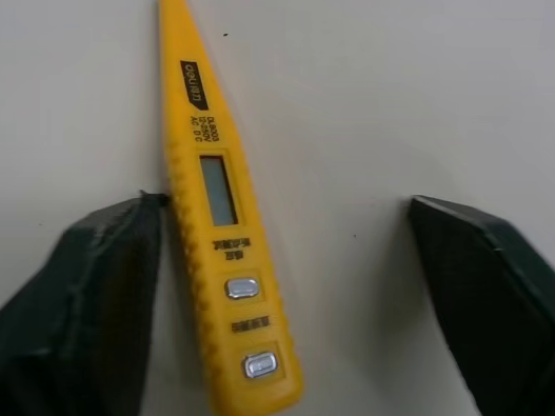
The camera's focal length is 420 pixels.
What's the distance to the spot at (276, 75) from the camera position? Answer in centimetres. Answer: Close to 10.8 centimetres.
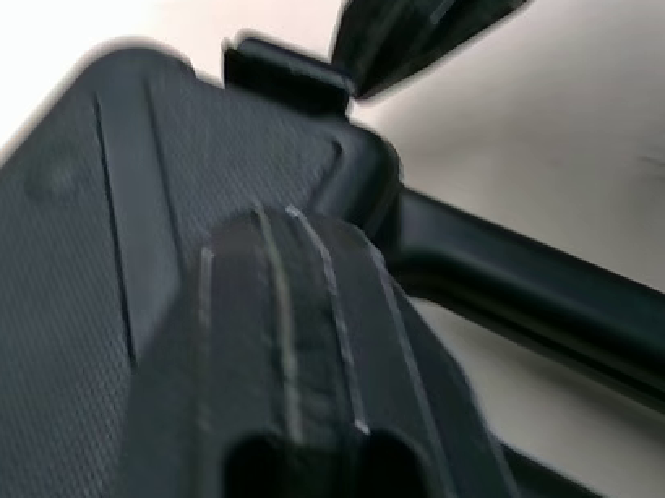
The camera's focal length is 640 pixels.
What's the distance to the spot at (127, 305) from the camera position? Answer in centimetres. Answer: Close to 9.0 centimetres.
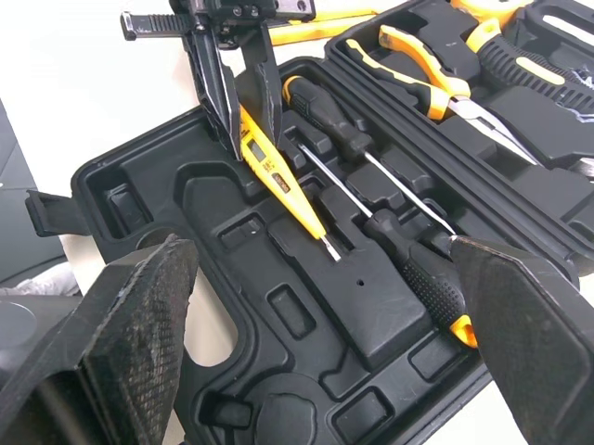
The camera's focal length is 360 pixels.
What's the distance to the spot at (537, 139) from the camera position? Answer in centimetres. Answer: Close to 21.4 centimetres.
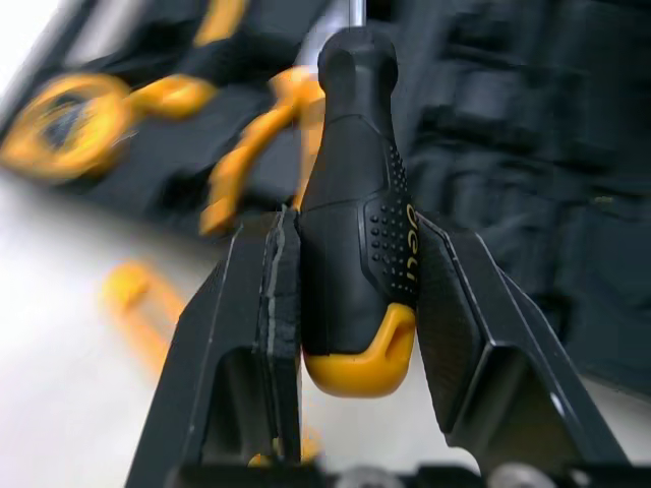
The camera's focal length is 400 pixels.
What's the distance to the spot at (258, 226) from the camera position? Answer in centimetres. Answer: Close to 7.9 centimetres.
